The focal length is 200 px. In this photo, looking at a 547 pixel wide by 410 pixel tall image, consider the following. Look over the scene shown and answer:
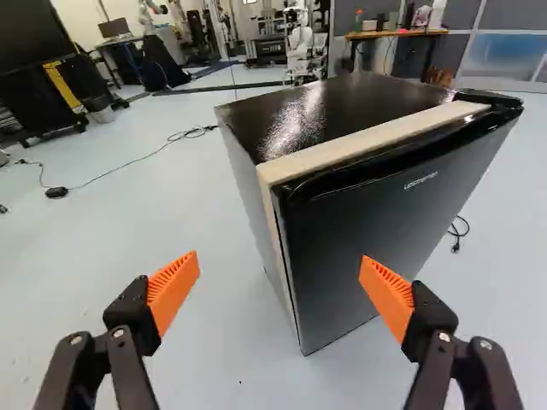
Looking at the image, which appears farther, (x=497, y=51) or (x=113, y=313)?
(x=497, y=51)

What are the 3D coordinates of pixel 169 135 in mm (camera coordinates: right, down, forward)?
(-1427, -1006, 2594)

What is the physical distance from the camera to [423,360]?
9.2cm

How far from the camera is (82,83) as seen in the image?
10.281 feet

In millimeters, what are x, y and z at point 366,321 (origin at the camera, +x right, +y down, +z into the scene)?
(340, 431, 814)

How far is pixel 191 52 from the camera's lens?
5.744 metres

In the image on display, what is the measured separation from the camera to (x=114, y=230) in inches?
55.27

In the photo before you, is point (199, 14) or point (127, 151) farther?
point (199, 14)

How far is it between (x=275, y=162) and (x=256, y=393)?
0.801 meters

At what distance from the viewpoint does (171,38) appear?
16.911 ft

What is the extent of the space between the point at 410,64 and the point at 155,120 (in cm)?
371.4

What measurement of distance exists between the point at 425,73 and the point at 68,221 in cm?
402.7

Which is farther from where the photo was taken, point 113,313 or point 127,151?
point 127,151

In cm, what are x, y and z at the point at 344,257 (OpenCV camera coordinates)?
(11.9, 8.3, 38.7)

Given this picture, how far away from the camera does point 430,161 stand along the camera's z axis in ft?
0.981

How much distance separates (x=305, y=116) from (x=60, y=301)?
151.7 cm

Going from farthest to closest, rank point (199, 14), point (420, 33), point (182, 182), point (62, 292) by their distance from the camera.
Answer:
point (199, 14), point (420, 33), point (182, 182), point (62, 292)

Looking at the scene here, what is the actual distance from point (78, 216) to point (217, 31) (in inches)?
261.62

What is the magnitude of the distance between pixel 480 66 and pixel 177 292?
4.060 metres

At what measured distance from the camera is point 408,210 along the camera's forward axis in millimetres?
374

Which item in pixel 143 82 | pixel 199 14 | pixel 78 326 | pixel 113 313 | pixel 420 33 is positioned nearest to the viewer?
pixel 113 313

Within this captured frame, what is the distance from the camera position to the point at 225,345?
81.2 cm

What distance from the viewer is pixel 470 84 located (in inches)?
104.46
